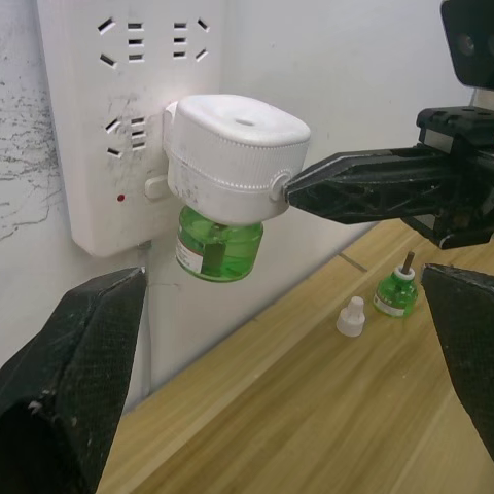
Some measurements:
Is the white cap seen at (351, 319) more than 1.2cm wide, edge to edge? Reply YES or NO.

YES

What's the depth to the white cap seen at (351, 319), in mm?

414

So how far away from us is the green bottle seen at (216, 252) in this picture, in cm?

17.7

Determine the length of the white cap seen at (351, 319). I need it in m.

0.040

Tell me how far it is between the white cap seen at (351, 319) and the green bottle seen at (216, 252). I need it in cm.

27.3

